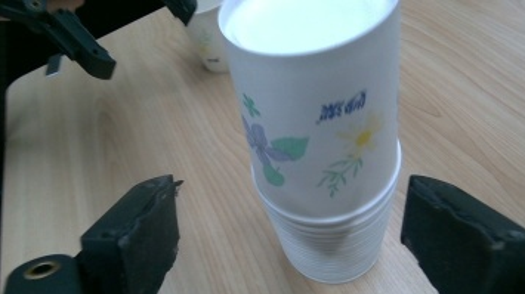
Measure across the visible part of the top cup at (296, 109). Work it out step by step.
Physical span ≈ 5.5 cm
Endpoints: (241, 109), (397, 109)
Apparent span = 397 − 241 = 156 px
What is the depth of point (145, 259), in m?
0.073
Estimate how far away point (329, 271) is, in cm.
19.9
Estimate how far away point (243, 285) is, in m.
0.236
